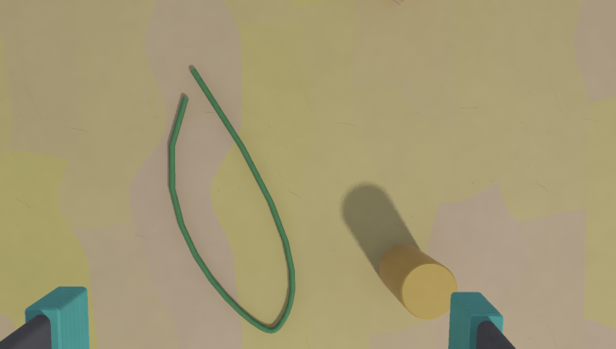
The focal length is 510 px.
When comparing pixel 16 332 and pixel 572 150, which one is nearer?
pixel 16 332

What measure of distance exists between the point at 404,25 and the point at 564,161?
0.143 metres

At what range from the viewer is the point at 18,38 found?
0.311 meters

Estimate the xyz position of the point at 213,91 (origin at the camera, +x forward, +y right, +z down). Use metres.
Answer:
(0.323, -0.060, -0.053)

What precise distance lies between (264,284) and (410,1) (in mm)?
207

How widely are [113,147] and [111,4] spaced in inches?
3.45

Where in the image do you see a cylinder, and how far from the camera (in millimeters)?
[418,281], 287 millimeters

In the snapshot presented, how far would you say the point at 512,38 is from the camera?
1.114 feet

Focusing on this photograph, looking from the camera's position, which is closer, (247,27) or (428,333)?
(247,27)

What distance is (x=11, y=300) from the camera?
31.8cm

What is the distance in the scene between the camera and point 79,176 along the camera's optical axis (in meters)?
0.318

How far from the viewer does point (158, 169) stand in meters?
0.323

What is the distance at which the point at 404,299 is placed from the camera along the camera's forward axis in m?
0.286

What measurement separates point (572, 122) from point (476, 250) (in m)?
0.109

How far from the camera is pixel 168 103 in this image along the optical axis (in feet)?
1.053

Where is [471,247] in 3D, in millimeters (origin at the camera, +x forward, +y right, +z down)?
(345, 110, 49)

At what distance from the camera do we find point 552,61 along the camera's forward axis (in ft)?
1.125
